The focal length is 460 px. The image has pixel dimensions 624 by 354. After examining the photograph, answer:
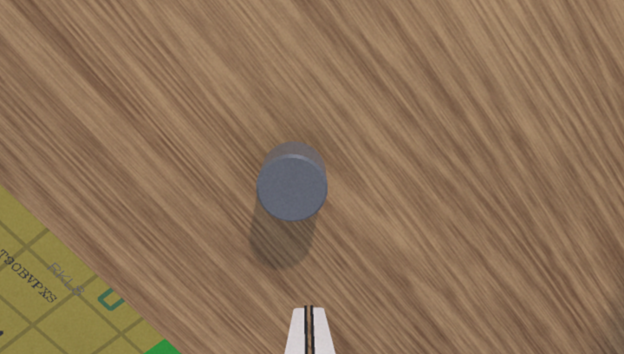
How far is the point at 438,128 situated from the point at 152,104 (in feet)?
0.364

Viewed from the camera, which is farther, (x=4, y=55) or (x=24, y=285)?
(x=24, y=285)

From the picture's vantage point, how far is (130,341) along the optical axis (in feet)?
0.688

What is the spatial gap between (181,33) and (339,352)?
0.505 ft

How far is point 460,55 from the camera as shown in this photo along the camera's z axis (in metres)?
0.170

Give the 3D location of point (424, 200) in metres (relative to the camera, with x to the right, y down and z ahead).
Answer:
(0.046, 0.010, 0.188)

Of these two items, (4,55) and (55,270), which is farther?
(55,270)

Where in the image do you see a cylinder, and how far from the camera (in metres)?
(292, 182), 0.163 metres

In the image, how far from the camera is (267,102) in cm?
17.5

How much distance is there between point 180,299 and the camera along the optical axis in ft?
0.664

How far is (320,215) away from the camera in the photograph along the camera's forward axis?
7.49 inches

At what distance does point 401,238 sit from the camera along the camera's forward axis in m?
0.194

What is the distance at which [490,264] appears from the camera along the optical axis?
0.198m

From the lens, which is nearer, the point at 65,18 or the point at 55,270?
the point at 65,18

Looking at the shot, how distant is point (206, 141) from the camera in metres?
0.180

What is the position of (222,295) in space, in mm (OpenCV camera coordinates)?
(-40, 52, 202)

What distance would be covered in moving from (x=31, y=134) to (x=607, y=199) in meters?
0.234

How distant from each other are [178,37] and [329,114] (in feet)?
0.206
